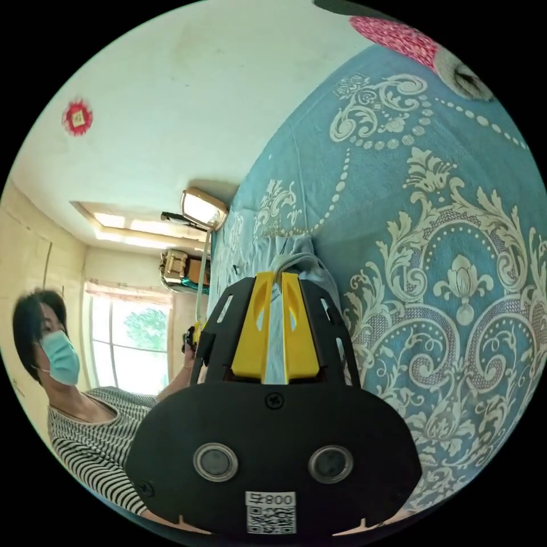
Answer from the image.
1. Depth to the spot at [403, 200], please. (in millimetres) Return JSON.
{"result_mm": 174}
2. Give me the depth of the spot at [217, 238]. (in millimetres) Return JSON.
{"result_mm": 1564}
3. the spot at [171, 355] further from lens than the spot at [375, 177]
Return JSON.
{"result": true}
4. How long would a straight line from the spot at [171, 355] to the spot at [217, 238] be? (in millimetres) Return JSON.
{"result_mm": 3758}
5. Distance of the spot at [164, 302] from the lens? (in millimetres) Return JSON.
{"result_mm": 3467}
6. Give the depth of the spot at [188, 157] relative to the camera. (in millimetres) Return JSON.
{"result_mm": 798}
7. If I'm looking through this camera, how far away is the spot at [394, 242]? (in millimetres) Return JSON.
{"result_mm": 186}
